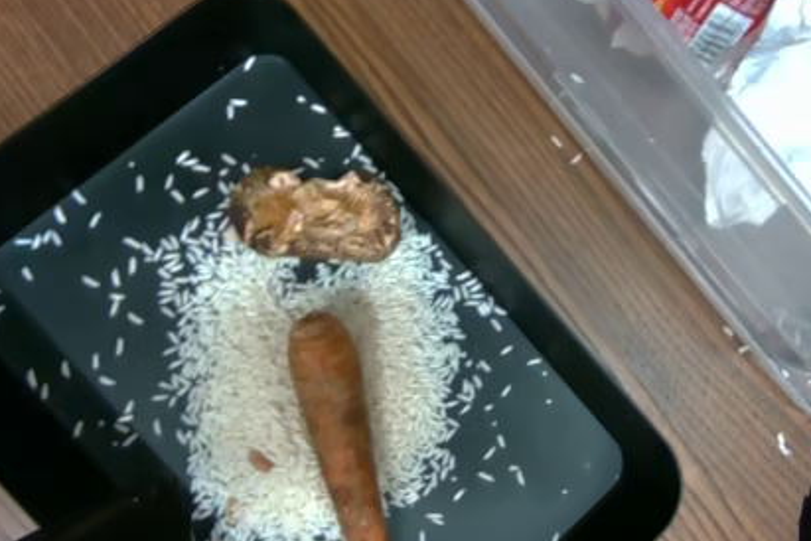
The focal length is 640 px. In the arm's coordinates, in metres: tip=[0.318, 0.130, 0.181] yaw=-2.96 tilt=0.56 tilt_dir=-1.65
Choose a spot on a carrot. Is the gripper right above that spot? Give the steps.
Carrot: pixel (326, 372)
Spot straight below the gripper: (425, 397)
Offset right in the image ≈ -0.039 m
Offset up in the image ≈ 0.012 m
Image right, in the arm's axes = (cos(yaw), sin(yaw)) = (cos(-2.96), sin(-2.96)) = (-0.984, -0.181)
Image up, in the arm's axes = (-sin(yaw), cos(yaw)) = (0.181, -0.984)
Move = offset right × image right + offset up × image up = -0.039 × (-0.984, -0.181) + 0.012 × (0.181, -0.984) = (0.041, -0.005) m
Goal = tip + move = (0.318, 0.130) + (0.041, -0.005) = (0.359, 0.125) m
Length of the move = √(0.041² + (-0.005)²) = 0.041 m
Lined up (within 0.02 m)? 0.041 ≥ 0.02, so no
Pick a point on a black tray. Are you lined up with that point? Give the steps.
Black tray: pixel (58, 470)
Spot straight below the gripper: (425, 397)
Offset right in the image ≈ -0.140 m
Offset up in the image ≈ -0.026 m
Image right, in the arm's axes = (cos(yaw), sin(yaw)) = (cos(-2.96), sin(-2.96)) = (-0.984, -0.181)
Image up, in the arm's axes = (-sin(yaw), cos(yaw)) = (0.181, -0.984)
Move = offset right × image right + offset up × image up = -0.140 × (-0.984, -0.181) + (-0.026) × (0.181, -0.984) = (0.133, 0.051) m
Goal = tip + move = (0.318, 0.130) + (0.133, 0.051) = (0.451, 0.181) m
Length of the move = √(0.133² + 0.051²) = 0.142 m
Lined up (within 0.02 m)? 0.142 ≥ 0.02, so no
